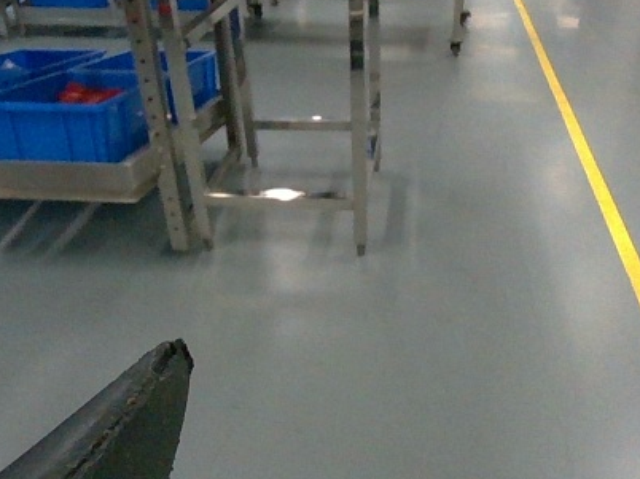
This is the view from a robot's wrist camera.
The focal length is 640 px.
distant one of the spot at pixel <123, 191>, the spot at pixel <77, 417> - The spot at pixel <123, 191>
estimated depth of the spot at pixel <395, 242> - 2.0 m
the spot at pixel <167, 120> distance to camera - 1.8 m
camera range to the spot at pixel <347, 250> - 1.9 m
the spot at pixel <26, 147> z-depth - 1.7 m
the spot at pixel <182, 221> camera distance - 1.9 m
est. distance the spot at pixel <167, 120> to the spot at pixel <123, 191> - 0.2 m
